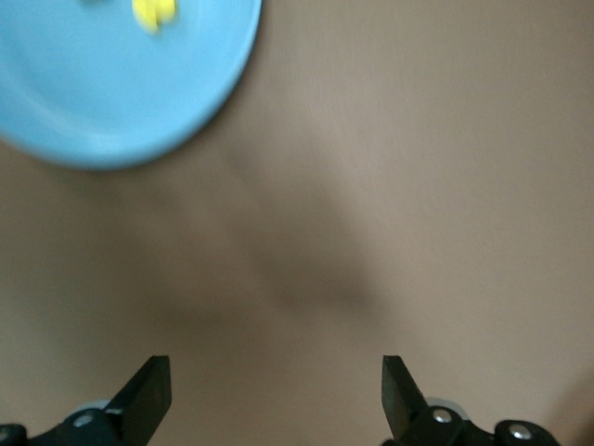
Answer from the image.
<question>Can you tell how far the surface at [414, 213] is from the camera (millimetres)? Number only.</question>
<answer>230</answer>
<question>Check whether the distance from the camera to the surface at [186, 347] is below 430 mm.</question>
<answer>yes</answer>
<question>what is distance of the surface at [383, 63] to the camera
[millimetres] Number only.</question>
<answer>215</answer>
